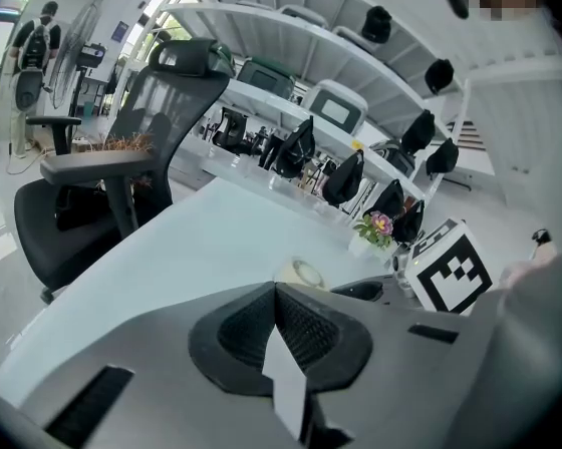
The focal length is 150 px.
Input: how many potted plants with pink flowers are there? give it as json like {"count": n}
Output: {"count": 1}
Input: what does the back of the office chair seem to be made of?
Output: it seems to be made of black mesh.
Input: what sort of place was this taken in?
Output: it looks like a bright workshop or lab with a white table and storage shelves.
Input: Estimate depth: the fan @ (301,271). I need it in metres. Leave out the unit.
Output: 0.192
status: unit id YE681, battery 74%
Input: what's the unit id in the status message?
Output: it's YE681
